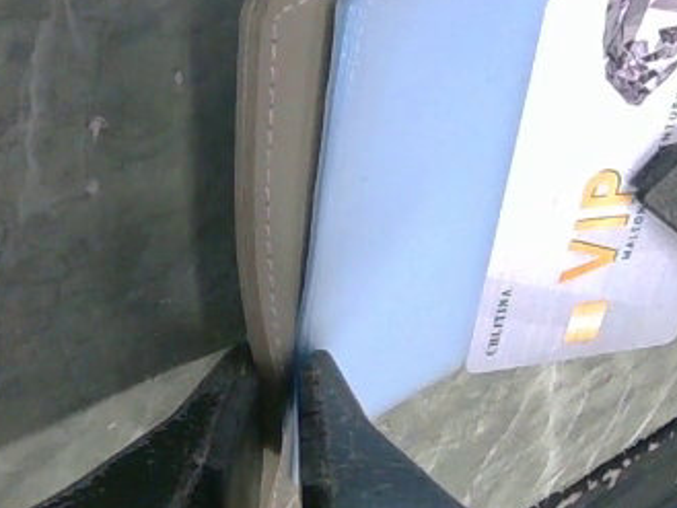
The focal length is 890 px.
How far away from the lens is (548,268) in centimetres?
18.9

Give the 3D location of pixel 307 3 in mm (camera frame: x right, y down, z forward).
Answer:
(-4, -36, 127)

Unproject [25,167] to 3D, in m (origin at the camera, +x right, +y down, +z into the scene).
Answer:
(-0.042, -0.011, 0.117)

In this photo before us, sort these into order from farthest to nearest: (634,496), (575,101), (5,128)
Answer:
(634,496) → (575,101) → (5,128)

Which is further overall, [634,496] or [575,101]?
[634,496]

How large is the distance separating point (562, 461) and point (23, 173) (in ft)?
0.68

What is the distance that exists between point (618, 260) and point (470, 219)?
0.04m

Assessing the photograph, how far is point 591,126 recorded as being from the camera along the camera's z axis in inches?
6.69

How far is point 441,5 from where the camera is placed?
0.14 meters

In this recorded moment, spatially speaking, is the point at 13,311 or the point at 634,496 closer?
the point at 13,311

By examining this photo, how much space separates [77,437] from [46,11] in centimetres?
7.2

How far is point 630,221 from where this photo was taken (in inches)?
7.43

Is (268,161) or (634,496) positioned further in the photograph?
(634,496)

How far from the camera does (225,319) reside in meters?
0.15

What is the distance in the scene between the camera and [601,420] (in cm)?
27.7

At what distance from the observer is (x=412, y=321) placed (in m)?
0.18

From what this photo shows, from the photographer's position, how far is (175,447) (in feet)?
0.32

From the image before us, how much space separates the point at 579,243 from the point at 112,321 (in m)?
0.10

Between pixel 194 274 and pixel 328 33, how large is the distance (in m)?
0.04

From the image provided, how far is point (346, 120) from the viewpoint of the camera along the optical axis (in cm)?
13.9

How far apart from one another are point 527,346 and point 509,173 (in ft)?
0.17

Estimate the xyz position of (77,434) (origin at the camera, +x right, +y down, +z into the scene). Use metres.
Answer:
(-0.043, 0.030, 0.146)

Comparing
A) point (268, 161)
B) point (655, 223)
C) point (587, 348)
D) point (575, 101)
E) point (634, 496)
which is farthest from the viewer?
point (634, 496)
